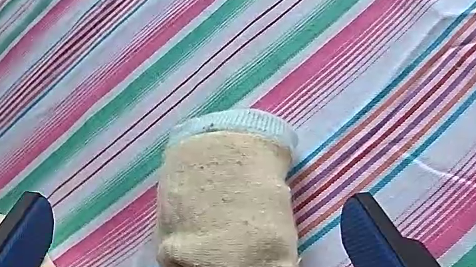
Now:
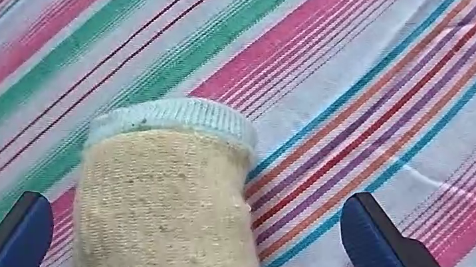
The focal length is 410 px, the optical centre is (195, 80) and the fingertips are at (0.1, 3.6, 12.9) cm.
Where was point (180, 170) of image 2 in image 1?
[237, 158]
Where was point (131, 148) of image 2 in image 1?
[202, 144]
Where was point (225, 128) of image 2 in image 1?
[271, 130]
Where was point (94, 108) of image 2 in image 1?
[173, 122]
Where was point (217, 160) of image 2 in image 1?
[265, 152]
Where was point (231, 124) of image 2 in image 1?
[276, 128]
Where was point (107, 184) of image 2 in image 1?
[184, 171]
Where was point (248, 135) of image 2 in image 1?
[289, 137]
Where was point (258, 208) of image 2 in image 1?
[299, 195]
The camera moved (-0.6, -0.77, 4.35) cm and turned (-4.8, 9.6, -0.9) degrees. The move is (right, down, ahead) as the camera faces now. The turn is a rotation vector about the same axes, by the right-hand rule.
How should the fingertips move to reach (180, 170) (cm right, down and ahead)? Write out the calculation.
Same point in image 1: (237, 158)
Lens distortion: small
Without the rotation = (237, 158) rotated by (4.8, -9.6, 0.9) degrees = (167, 123)
Parallax in y = 123 - 170 = -47 px
Pixels from centre = 123 - 80 = 43 px
Depth = (focal length × move down - pixels from centre × move ahead) / parallax = (410 × (-0.77) - 43 × 4.35) / (-47) = (-315.7 - 187.05) / (-47) = -502.75 / (-47) = 10.7 cm
Right of the camera = (x - centre x) × depth / focal length = (180 - 195) × 10.7 / 410 = -0.4 cm
Down from the camera = (y - centre y) × depth / focal length = (170 - 80) × 10.7 / 410 = 2.3 cm
From the fingertips = (right, down, depth) - fingertips = (-0.4, 2.3, 10.7) - (0.1, 3.6, 12.9) = (-0.5, -1.3, -2.2) cm
Would the fingertips close on that exact spot? maybe
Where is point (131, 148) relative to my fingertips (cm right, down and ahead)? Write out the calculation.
Same point in image 1: (202, 144)
Lens distortion: small
Without the rotation = (202, 144) rotated by (4.8, -9.6, 0.9) degrees = (132, 109)
Parallax in y = 109 - 148 = -39 px
Pixels from centre = 109 - 80 = 29 px
Depth = (focal length × move down - pixels from centre × move ahead) / parallax = (410 × (-0.77) - 29 × 4.35) / (-39) = (-315.7 - 126.15) / (-39) = -441.85 / (-39) = 11.3 cm
Right of the camera = (x - centre x) × depth / focal length = (131 - 195) × 11.3 / 410 = -1.8 cm
Down from the camera = (y - centre y) × depth / focal length = (148 - 80) × 11.3 / 410 = 1.9 cm
From the fingertips = (right, down, depth) - fingertips = (-1.8, 1.9, 11.3) - (0.1, 3.6, 12.9) = (-1.9, -1.7, -1.6) cm
Would the fingertips close on that exact spot? no
